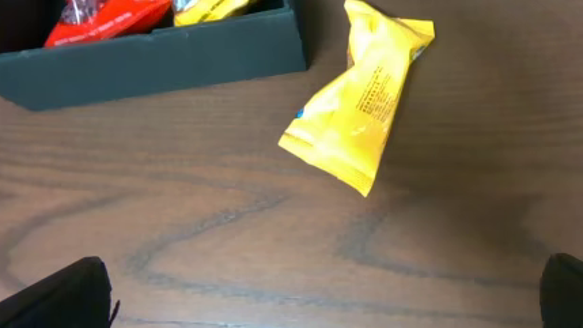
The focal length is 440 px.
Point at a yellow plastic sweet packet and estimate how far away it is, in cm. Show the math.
Location: (336, 136)
Edges: (323, 169), (386, 17)
Apparent span = sqrt((386 - 323)**2 + (169 - 17)**2) = 165 px
Real span ~ 10.4 cm
Distance from the camera = focal length * real span / apparent span = 440 * 10.4 / 165 = 27.7 cm
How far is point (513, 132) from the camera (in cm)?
29.1
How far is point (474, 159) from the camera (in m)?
0.288
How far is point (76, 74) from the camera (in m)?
0.271
